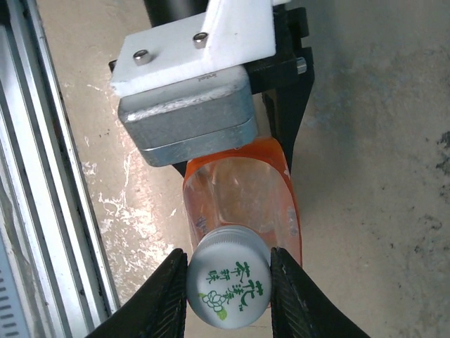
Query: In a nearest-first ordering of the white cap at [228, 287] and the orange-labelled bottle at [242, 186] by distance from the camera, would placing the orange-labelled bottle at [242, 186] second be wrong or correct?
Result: Correct
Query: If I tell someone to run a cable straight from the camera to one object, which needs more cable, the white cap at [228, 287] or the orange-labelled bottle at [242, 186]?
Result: The orange-labelled bottle
